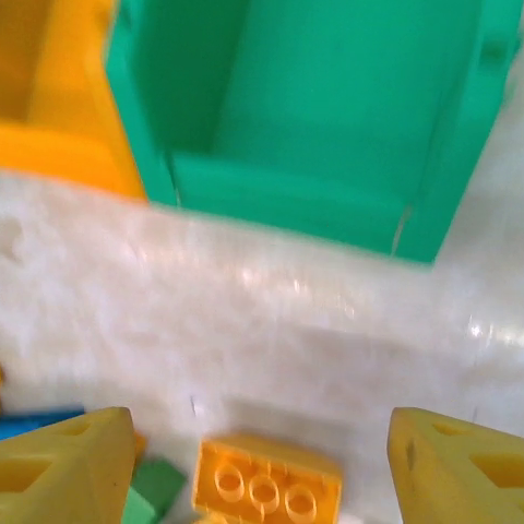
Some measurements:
<question>my fingertips and the yellow-orange bin @ <10, 90>, less than 5in apart? (Y/N)</question>
<answer>N.</answer>
<question>my fingertips and the green lego @ <157, 483>, less than 10in apart? (Y/N)</question>
<answer>Y.</answer>
